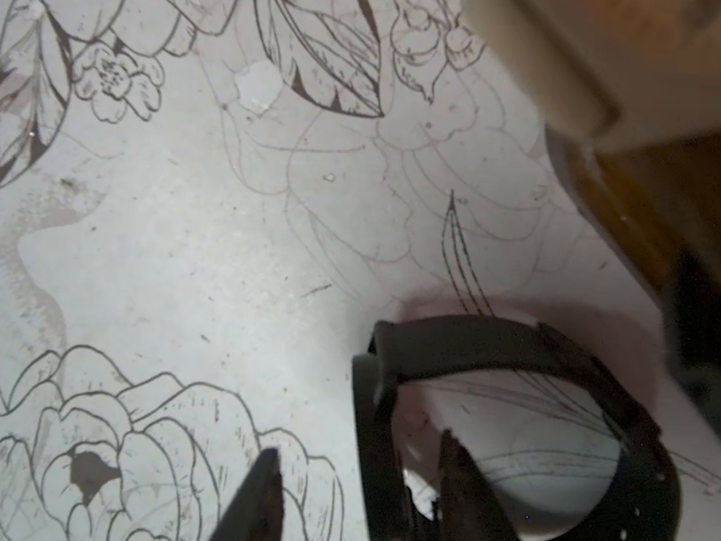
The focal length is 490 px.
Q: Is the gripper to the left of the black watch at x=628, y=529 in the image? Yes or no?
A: Yes.
